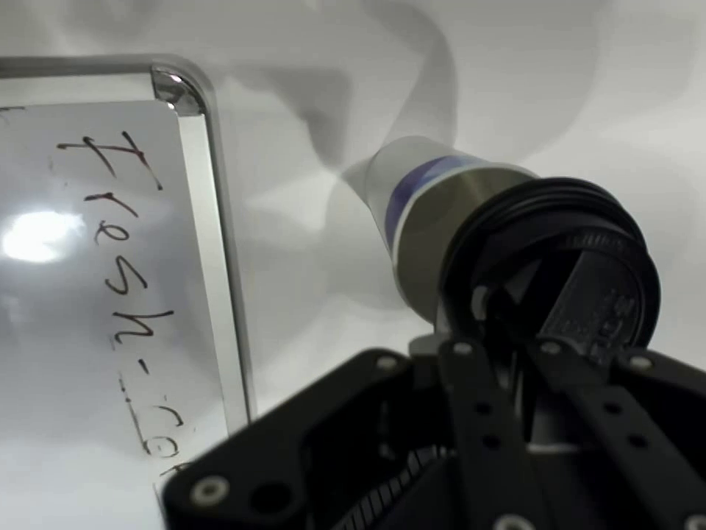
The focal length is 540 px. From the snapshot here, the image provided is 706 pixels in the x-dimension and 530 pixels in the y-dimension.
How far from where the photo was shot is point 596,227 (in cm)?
15.3

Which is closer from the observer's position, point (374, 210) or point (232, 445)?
point (232, 445)

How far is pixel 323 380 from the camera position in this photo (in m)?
0.114

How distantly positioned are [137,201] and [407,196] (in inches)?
5.20

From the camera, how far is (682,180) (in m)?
0.325

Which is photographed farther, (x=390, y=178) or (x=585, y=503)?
(x=390, y=178)

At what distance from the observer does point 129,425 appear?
311mm

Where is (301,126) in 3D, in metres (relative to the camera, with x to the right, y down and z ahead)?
(-0.024, -0.066, 0.261)

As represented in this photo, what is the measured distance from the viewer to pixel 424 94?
267 mm

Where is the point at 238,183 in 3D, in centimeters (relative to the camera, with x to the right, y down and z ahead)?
(-5.6, -4.0, 26.6)

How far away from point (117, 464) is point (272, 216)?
0.177 m

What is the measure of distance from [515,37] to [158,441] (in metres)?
0.296

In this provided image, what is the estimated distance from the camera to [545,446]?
97 mm

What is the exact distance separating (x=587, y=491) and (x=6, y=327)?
0.907 feet

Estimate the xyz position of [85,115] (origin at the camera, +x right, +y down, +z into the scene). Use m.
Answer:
(-0.113, -0.064, 0.235)

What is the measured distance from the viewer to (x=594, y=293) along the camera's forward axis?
0.160 metres

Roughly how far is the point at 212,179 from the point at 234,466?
0.189 m

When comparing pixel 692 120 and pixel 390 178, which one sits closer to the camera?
pixel 390 178

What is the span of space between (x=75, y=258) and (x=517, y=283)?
20.8cm

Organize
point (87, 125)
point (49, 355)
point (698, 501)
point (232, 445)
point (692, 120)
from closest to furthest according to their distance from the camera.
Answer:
point (698, 501), point (232, 445), point (87, 125), point (49, 355), point (692, 120)

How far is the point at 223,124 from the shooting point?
252mm

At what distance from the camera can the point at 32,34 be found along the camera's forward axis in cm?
22.1

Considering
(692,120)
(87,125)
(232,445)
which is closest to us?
(232,445)
